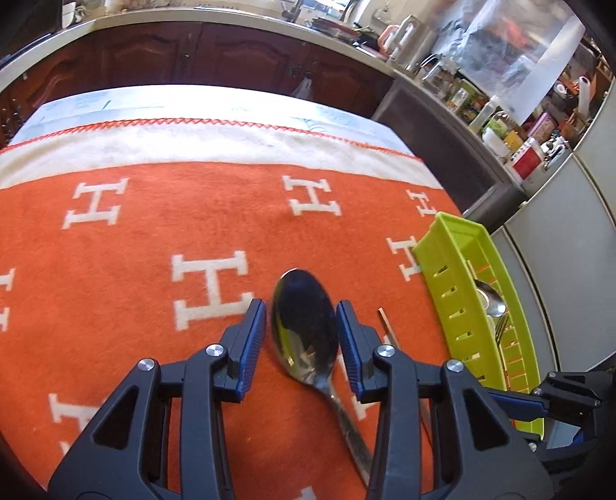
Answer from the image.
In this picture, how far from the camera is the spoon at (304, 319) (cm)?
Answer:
10.9
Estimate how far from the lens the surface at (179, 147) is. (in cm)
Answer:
17.2
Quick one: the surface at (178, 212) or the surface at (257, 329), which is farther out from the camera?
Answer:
surface at (178, 212)
